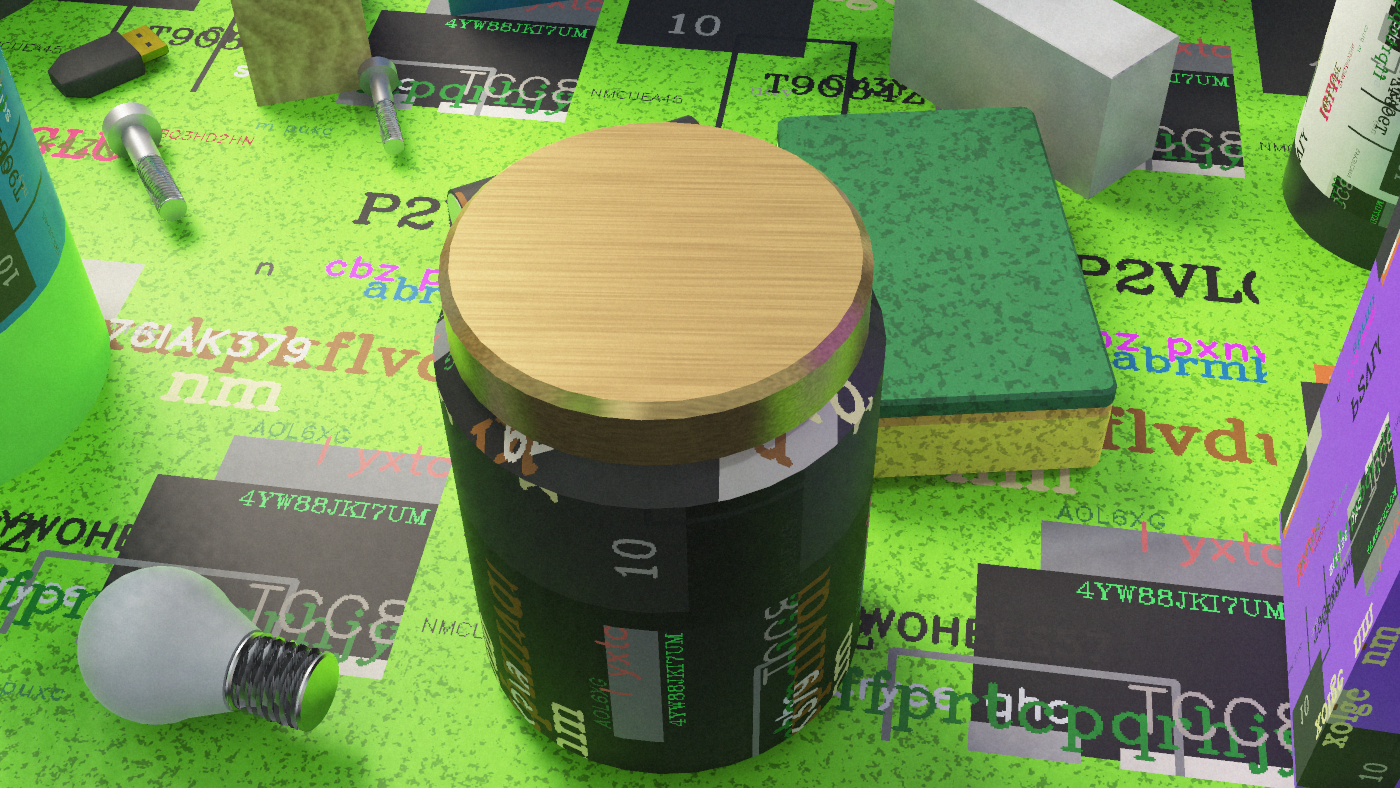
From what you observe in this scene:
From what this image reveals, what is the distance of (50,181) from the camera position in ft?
1.290

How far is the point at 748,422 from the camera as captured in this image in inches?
10.60

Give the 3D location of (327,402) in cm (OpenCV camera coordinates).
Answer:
(-9.2, 0.2, 41.5)

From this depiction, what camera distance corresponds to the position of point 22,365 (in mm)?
385

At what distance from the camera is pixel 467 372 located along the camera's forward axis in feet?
0.921

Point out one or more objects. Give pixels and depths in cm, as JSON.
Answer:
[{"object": "bulb", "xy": [195, 656], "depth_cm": 33.3}, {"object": "jar", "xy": [663, 438], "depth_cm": 26.7}]

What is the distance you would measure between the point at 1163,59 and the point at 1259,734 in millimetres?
187

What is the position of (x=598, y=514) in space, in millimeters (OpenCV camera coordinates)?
(-17, 20, 278)

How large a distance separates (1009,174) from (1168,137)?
7.9cm

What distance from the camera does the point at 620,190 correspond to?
11.76 inches

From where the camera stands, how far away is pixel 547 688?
0.327 metres

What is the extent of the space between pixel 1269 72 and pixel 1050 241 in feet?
0.451

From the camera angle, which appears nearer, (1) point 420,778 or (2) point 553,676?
(2) point 553,676

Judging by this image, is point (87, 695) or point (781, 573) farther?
point (87, 695)

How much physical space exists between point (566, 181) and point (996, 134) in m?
0.174

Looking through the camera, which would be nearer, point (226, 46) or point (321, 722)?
point (321, 722)

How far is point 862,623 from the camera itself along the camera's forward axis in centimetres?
36.7

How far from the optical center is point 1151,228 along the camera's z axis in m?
0.455
